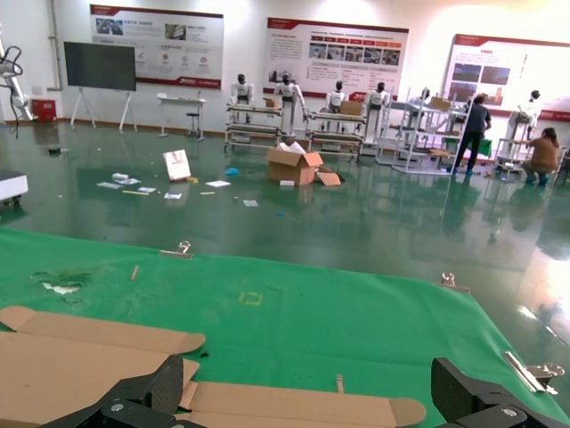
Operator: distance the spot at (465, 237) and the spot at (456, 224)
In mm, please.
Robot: approximately 295 mm
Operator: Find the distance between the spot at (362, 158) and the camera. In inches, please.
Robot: approximately 194.7 in
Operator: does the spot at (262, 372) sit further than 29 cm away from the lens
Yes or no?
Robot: yes
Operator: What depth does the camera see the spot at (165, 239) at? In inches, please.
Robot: approximately 92.1 in
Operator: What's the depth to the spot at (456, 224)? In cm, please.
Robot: approximately 301.2 cm
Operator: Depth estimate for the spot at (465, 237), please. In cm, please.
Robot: approximately 274.1 cm
